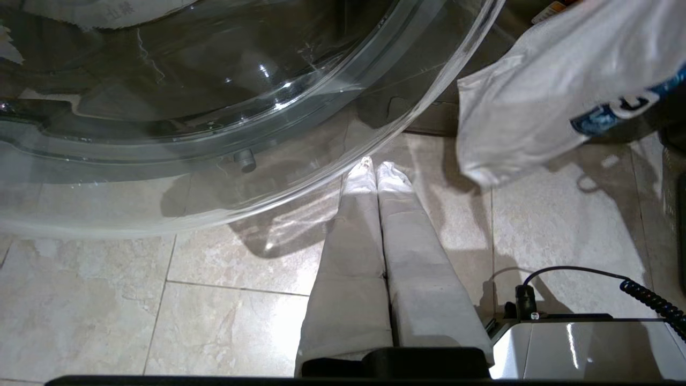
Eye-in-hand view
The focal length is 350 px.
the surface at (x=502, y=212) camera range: 30.5 inches
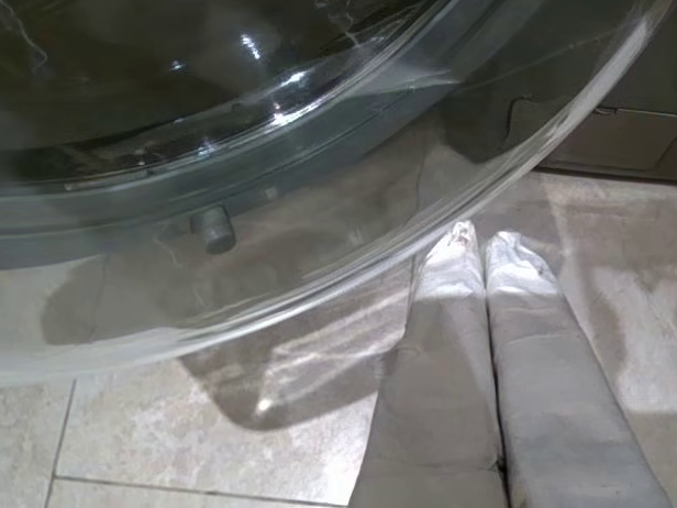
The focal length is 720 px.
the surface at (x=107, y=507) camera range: 28.3 inches
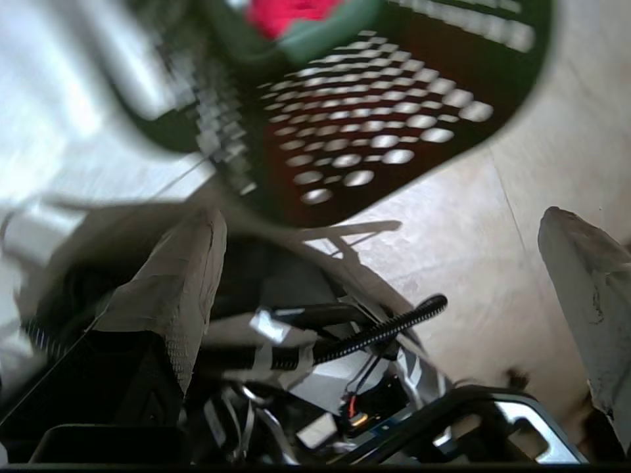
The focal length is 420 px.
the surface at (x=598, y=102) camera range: 28.7 inches
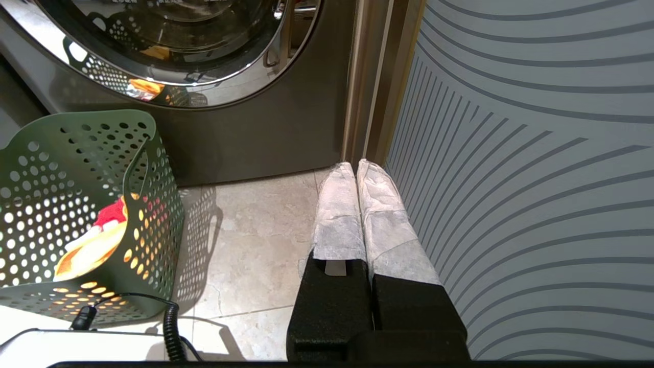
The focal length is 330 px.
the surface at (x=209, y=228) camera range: 35.4 inches
